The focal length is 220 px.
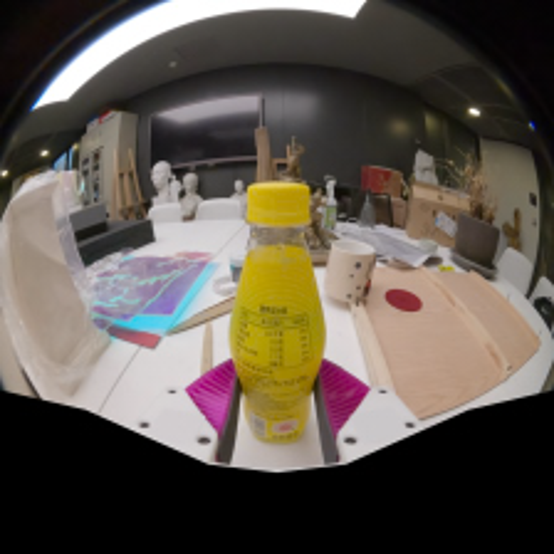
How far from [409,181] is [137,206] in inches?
142.53

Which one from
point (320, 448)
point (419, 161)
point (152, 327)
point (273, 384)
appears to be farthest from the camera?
point (419, 161)

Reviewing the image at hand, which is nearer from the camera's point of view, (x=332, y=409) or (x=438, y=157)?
(x=332, y=409)

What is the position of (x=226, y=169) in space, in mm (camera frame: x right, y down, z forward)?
(-616, -1287, 2333)

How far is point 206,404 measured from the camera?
91 mm

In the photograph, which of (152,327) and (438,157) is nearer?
(152,327)

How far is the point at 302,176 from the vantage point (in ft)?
7.730

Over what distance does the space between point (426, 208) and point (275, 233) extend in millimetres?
1075

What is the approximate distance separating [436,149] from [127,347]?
362.3 cm

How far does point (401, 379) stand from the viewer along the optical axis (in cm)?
22.9

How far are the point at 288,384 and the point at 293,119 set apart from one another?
2.731m

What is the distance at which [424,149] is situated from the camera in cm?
203.8

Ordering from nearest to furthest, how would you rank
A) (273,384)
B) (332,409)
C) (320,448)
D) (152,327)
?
1. (332,409)
2. (273,384)
3. (320,448)
4. (152,327)

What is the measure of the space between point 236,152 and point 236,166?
0.642 ft

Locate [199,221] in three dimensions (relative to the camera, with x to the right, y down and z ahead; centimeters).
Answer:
(-46.1, -32.3, 118.8)

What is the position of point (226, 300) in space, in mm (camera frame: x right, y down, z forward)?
(-99, 47, 411)

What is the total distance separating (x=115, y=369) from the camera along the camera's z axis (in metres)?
0.227

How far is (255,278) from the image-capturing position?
0.329 ft

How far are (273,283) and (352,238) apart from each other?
0.775m

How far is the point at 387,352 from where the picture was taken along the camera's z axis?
0.282m

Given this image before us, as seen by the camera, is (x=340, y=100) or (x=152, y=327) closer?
(x=152, y=327)

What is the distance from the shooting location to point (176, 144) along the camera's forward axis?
6.894 feet

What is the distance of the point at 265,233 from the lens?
9.5 centimetres
